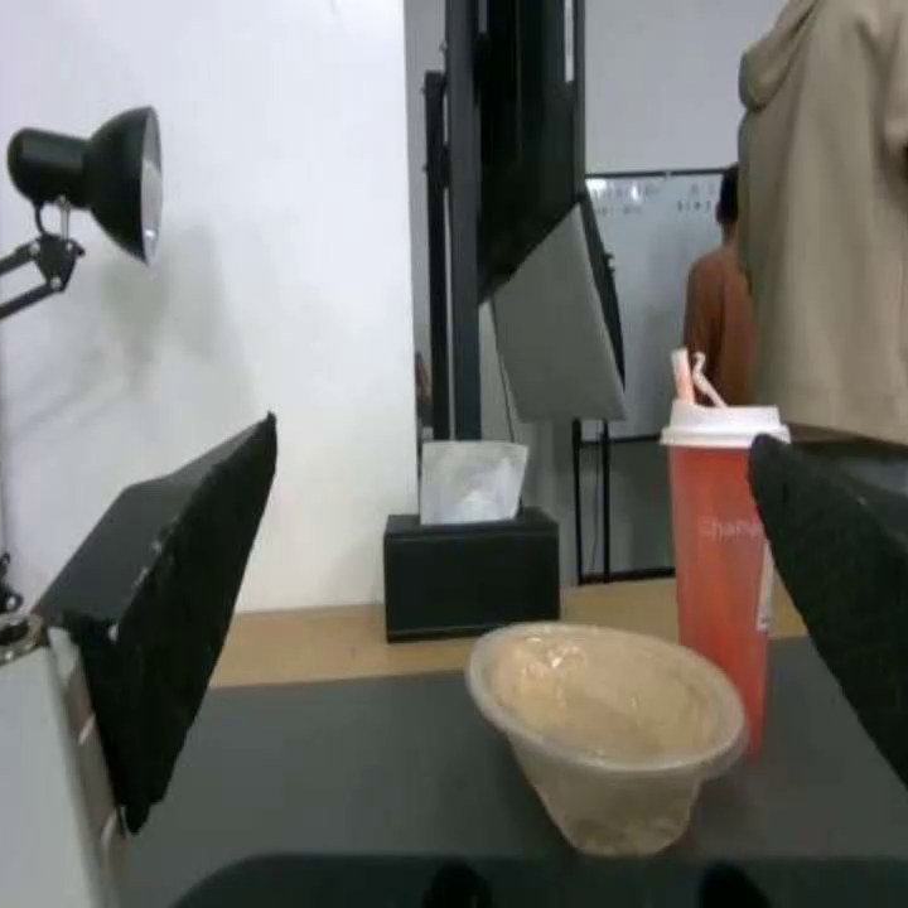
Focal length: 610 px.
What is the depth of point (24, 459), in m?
0.782
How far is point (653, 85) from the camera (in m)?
2.746
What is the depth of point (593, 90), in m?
2.723
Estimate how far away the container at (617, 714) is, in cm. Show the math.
Physical span ≈ 16.2 cm
Endpoints: (557, 623), (689, 823)
Span in pixels = √((689 − 557)² + (823 − 623)²) = 240 px
Depth = focal length × physical span / span in pixels = 610 × 16.2 / 240 = 41.2 cm
